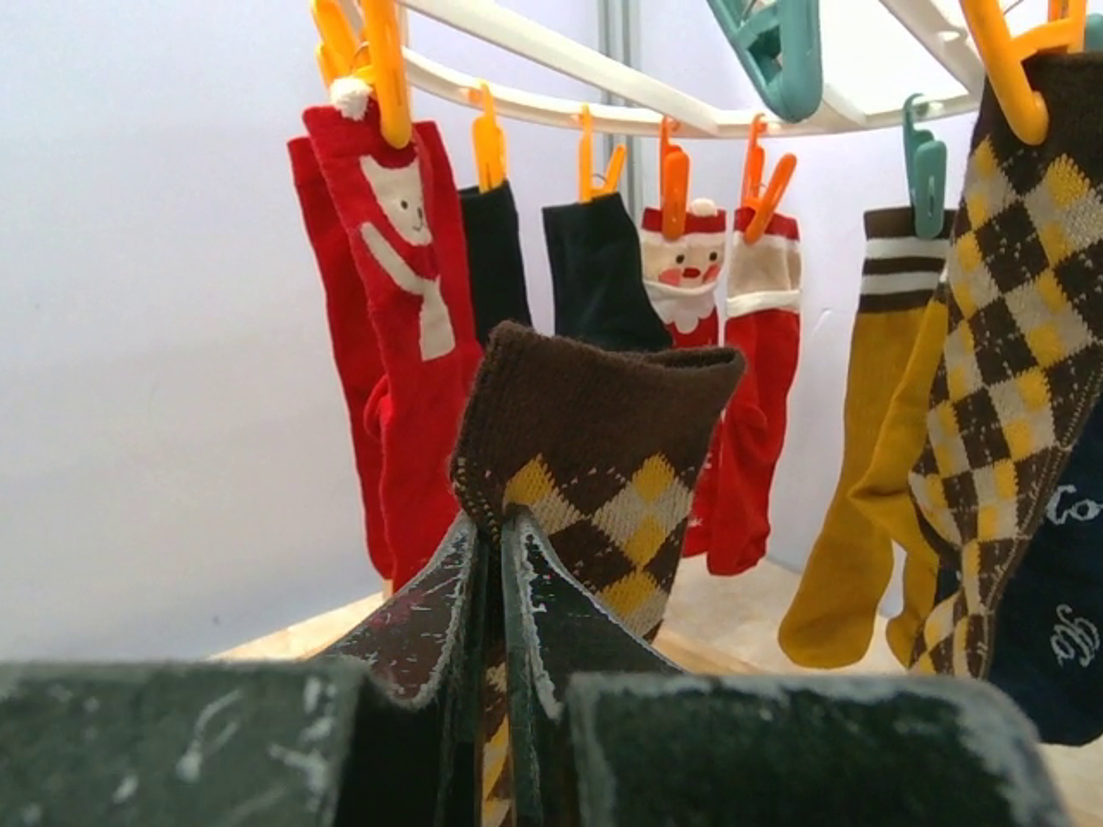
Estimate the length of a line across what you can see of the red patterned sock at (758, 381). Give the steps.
Physical span: about 25.5 cm
Edges: (744, 571), (770, 221)
Apparent span = sqrt((770 - 744)^2 + (571 - 221)^2) = 351 px
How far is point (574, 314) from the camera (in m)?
0.471
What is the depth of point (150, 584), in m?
0.690
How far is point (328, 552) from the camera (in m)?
0.775
